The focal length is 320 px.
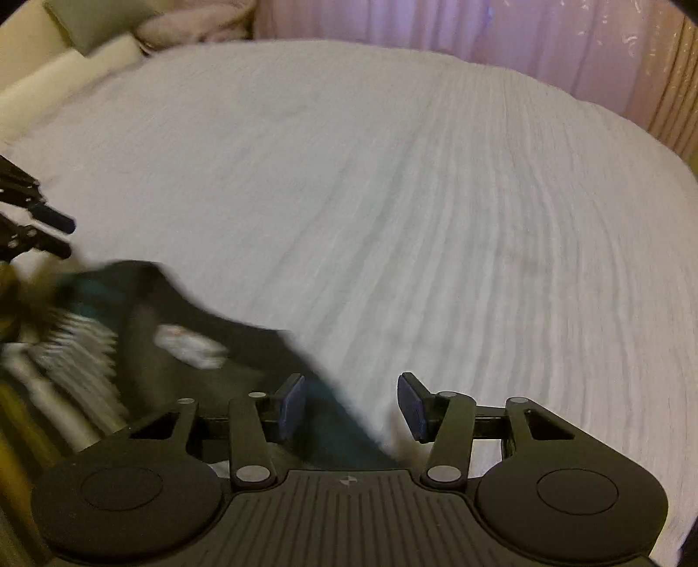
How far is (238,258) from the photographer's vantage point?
25.2 centimetres

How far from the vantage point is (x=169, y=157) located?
351mm

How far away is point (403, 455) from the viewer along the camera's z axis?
17.2 centimetres

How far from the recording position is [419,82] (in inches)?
18.63

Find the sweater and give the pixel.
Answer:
[182,375]

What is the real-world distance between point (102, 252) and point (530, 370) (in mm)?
393

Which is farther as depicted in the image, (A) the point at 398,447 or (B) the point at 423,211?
(B) the point at 423,211

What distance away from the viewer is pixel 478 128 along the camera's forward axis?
37.7 centimetres

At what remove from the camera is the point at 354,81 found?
46.8cm

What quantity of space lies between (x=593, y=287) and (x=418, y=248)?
0.172 meters

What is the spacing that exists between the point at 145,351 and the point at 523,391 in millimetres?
268

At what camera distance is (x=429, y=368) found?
0.201 meters

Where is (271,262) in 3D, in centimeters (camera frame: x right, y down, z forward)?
(-5.7, -3.0, 24.9)

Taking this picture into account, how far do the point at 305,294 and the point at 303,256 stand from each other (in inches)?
1.42

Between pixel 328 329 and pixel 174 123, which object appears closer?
pixel 328 329

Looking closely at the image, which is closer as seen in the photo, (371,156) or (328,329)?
(328,329)

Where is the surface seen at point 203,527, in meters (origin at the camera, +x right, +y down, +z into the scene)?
(-0.023, 0.037, 0.040)

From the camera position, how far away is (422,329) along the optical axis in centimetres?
21.6
